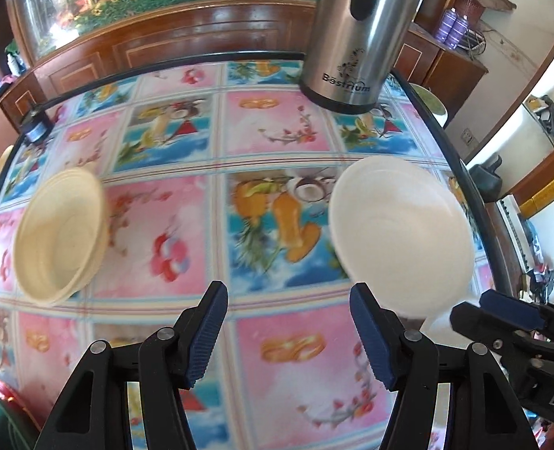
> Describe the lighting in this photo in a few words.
Bright, fairly even indoor lighting.
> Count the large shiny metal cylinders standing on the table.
There is one large shiny metal cylinder on the table.
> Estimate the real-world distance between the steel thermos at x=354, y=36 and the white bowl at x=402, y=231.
23.2 cm
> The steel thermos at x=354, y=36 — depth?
21.1 cm
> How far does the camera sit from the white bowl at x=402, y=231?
23.9 cm
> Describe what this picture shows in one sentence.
Black gripper fingers reach over a table with a colourful fruit-patterned tablecloth, where pale bowls or cups and a shiny metal container are standing.
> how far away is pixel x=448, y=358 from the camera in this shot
6.1 cm
